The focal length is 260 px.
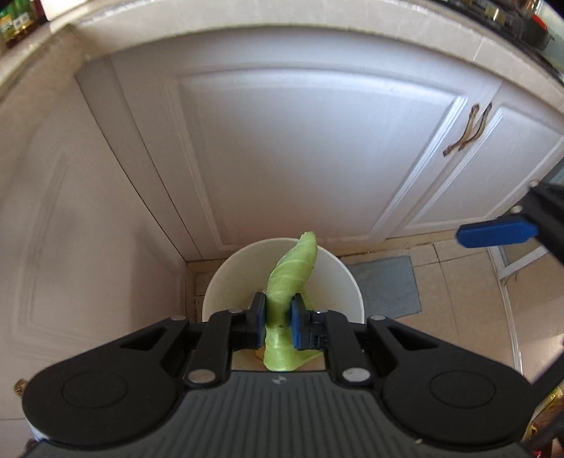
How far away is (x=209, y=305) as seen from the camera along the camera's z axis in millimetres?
381

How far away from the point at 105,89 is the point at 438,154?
1.906ft

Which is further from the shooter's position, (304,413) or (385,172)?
(385,172)

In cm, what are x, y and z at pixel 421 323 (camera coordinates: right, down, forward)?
(53.0, 32.3, 84.3)

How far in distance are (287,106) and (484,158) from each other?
0.511 meters

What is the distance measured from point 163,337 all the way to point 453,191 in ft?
2.501

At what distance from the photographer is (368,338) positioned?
3.57 inches

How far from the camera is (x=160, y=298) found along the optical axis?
541mm

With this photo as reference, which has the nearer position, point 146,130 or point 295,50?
point 295,50

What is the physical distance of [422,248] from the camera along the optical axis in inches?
38.10

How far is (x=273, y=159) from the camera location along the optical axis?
43.1 cm

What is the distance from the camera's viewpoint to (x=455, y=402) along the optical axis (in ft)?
0.136

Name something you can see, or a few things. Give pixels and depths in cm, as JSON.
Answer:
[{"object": "green cabbage leaf", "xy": [290, 271], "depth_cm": 14.6}, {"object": "grey mat", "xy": [383, 286], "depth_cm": 89.1}, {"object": "white trash bin", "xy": [229, 281], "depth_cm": 44.8}]

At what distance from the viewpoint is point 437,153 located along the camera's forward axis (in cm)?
44.0

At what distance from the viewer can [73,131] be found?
0.235 meters

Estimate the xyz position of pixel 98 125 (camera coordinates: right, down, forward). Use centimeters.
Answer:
(-26.5, -16.3, 29.4)

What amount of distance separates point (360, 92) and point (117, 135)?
1.178 ft

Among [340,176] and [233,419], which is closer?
[233,419]
